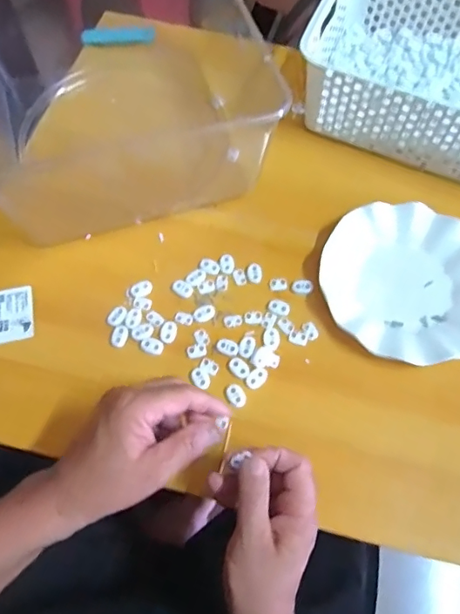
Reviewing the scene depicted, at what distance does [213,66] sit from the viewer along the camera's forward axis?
0.661 meters

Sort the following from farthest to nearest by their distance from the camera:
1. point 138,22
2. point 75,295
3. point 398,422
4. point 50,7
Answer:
point 50,7
point 138,22
point 75,295
point 398,422

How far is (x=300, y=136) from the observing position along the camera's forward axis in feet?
2.105

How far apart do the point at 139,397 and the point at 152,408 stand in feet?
0.040

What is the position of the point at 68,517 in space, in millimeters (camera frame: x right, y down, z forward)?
(-110, 144, 351)

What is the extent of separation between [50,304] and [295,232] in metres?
0.280

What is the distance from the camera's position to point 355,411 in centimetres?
49.6

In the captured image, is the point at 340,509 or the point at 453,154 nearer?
the point at 340,509

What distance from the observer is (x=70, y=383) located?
495 millimetres

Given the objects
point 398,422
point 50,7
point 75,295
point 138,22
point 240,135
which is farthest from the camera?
point 50,7

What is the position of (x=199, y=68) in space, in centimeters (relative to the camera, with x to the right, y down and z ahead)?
(-4.1, -32.1, 67.0)

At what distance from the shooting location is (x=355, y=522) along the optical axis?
476 mm

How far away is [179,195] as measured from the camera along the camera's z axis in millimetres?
586

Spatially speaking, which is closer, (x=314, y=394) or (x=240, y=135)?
(x=314, y=394)

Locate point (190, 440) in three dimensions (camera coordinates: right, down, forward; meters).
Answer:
(-0.029, 0.100, 0.381)

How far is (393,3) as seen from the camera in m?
0.622

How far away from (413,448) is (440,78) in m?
0.445

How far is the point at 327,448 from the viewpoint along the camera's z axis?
497mm

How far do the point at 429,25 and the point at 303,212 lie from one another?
0.297 m

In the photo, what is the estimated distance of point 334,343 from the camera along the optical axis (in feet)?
1.664

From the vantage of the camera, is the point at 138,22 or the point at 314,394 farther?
the point at 138,22

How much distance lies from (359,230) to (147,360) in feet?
0.873

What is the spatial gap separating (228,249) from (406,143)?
0.244m
